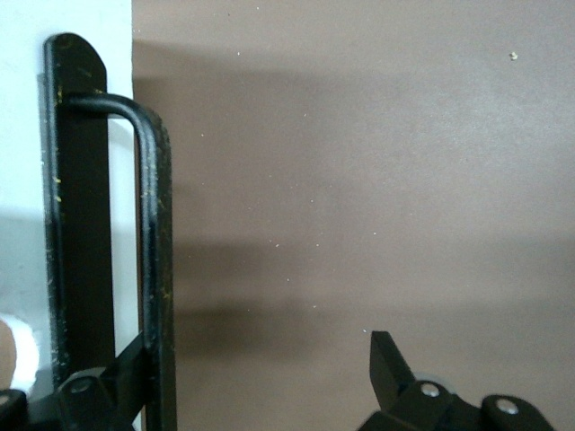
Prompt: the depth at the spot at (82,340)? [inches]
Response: 5.3

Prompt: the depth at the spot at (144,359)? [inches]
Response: 5.1

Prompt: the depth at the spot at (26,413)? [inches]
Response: 3.9

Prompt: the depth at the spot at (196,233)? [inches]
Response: 11.3

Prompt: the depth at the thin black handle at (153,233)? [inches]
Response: 4.6

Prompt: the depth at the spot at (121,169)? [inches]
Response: 6.4

